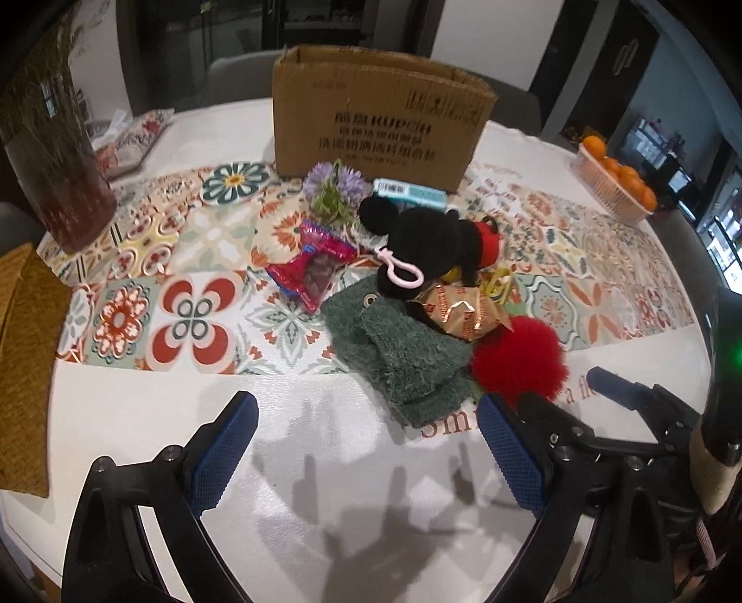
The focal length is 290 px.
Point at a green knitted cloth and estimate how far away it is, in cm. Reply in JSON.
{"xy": [416, 365], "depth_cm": 17.7}
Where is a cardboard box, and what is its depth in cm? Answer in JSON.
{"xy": [408, 118], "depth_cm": 24.5}
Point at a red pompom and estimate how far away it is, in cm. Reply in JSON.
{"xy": [519, 361], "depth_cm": 17.8}
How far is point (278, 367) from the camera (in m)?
0.210
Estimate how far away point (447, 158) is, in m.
0.290
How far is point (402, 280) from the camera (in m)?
0.207
